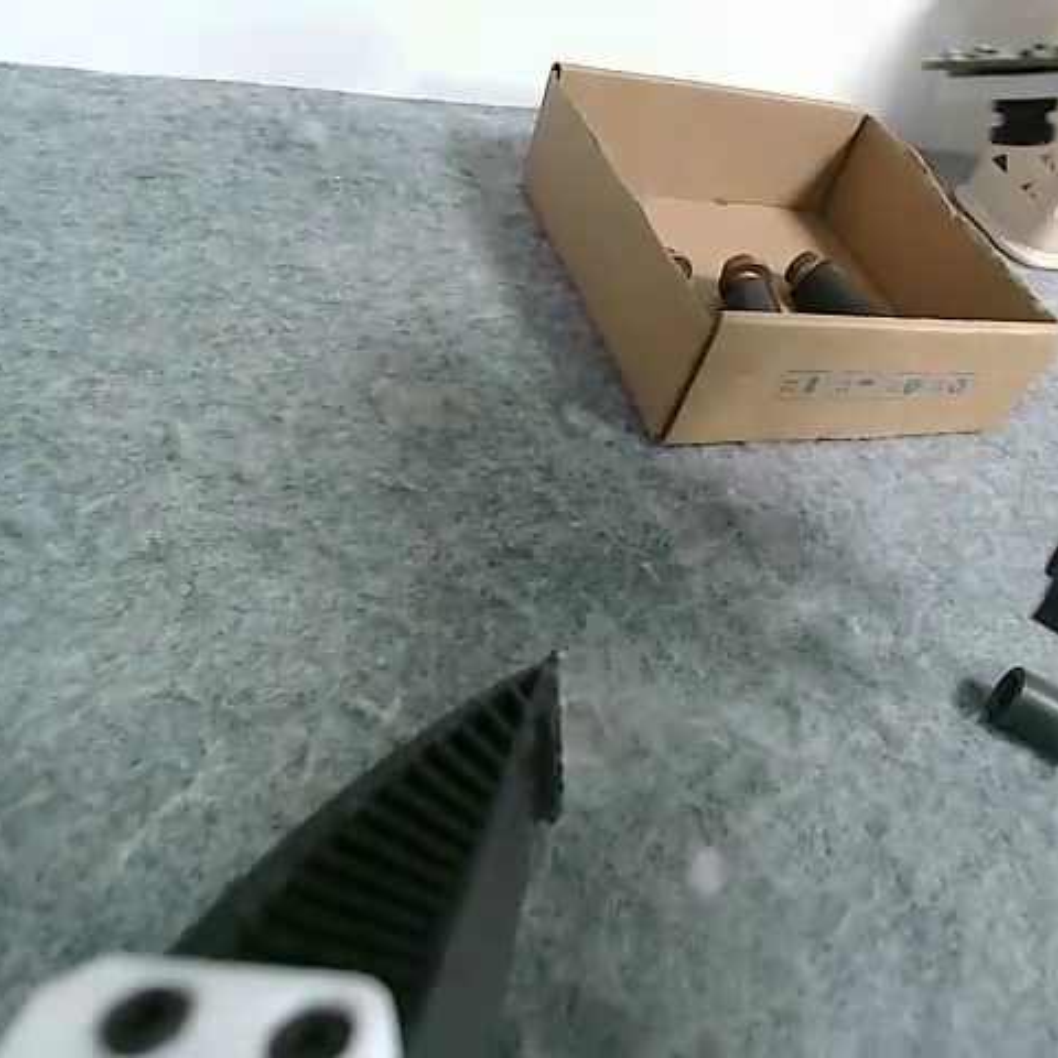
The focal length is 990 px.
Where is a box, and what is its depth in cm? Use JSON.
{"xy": [644, 166], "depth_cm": 41.2}
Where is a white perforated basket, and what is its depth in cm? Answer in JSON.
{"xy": [1054, 203], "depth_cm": 48.4}
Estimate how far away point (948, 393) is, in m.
0.355
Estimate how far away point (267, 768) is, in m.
0.210
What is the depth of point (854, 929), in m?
0.227
